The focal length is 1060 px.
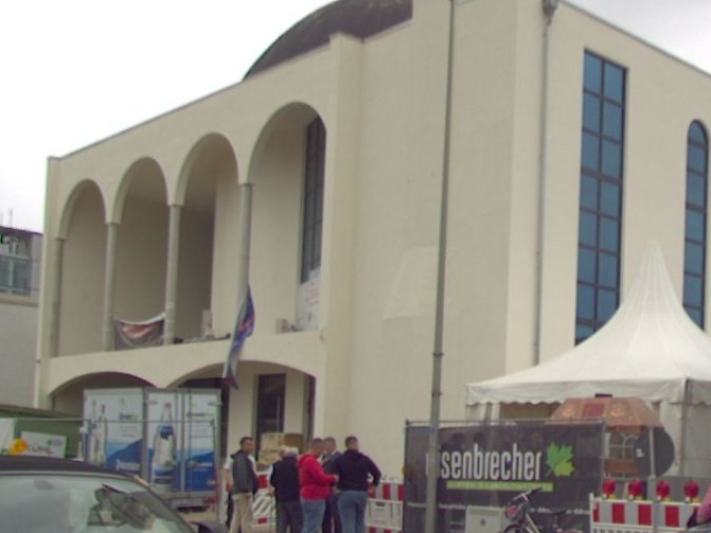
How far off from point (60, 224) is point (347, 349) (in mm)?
17849

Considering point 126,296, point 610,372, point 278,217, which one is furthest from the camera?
point 126,296

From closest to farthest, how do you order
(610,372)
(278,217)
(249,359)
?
(610,372), (249,359), (278,217)

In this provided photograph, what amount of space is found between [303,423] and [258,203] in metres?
7.17

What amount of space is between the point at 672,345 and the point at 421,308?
6.94 metres

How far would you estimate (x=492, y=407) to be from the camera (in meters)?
19.6

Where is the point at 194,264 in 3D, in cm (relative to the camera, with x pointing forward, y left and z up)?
(4440, 645, 3)

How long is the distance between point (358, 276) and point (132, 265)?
17.9m

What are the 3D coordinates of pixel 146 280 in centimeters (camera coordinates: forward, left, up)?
(4297, 812, -58)

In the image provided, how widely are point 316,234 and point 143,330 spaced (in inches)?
258

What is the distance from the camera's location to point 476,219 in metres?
23.9

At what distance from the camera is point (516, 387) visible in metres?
19.2

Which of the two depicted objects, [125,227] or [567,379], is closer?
[567,379]

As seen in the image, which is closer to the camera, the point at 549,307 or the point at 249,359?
the point at 549,307

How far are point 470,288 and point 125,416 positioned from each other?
789 centimetres

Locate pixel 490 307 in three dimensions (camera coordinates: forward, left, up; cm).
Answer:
(2316, -299, -88)

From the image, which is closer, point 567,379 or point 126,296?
point 567,379

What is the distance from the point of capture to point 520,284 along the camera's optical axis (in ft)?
75.8

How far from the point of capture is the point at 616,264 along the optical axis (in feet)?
83.4

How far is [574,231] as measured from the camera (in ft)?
80.2

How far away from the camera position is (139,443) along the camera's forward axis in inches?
833

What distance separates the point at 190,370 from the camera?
32.1 meters

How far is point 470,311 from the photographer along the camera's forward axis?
2366cm
